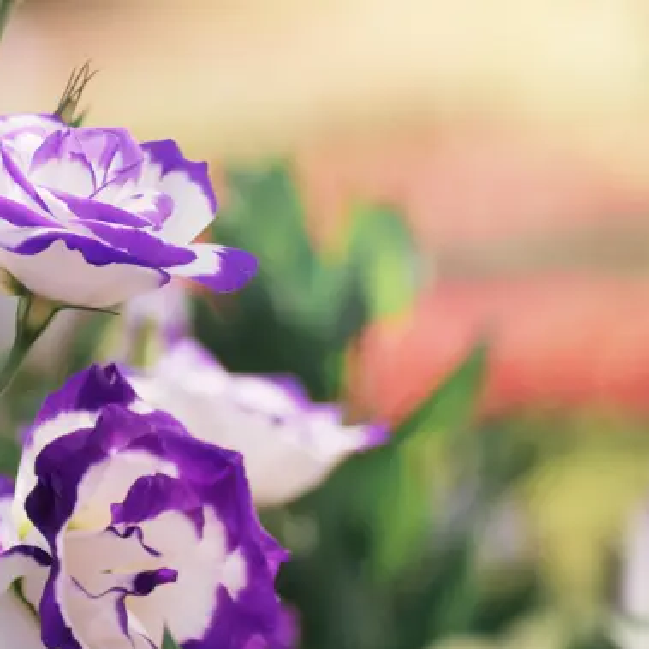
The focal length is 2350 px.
depth to the white flower at (254, 422):
0.521 metres
deeper object, the blooming rose-like flower at (72, 209) vs pixel (324, 295):
pixel (324, 295)
larger camera distance pixel (184, 565) or pixel (358, 285):
pixel (358, 285)
pixel (127, 516) camera depth:
0.436 metres
range the white flower at (254, 422) to the blooming rose-like flower at (72, 209):
0.116 metres
d(pixel (127, 516), pixel (324, 295)):
0.303 metres
